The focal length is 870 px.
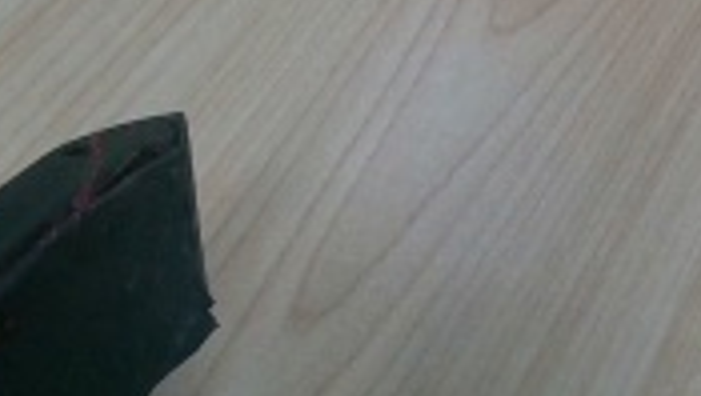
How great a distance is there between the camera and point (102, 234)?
0.078 metres

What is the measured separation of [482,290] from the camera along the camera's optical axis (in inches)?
4.93

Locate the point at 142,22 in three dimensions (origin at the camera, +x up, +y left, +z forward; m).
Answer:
(0.032, 0.037, 0.166)

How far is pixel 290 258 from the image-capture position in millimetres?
135

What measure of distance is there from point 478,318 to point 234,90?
0.060 metres

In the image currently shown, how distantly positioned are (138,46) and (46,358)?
0.100 metres

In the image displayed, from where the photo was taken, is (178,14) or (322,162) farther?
(178,14)

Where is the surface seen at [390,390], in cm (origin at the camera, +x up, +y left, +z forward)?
(-2.6, -0.6, 12.1)

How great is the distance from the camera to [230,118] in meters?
0.151

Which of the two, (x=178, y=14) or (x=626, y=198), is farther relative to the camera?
(x=178, y=14)

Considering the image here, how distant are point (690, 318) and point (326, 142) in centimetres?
6.3

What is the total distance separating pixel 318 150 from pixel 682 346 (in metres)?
0.064

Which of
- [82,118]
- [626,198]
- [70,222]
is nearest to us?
[70,222]

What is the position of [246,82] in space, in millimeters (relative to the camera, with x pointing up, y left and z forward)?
(20, 17, 154)

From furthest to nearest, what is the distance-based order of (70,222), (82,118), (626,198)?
(82,118) → (626,198) → (70,222)

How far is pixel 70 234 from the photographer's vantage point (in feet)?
0.244

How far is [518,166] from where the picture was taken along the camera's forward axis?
0.134 meters

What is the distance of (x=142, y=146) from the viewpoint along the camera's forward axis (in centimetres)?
8.5

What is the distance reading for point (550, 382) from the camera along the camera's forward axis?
0.382ft

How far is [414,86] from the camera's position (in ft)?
0.480

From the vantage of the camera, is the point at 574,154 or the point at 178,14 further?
the point at 178,14

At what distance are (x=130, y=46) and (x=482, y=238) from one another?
0.247 feet
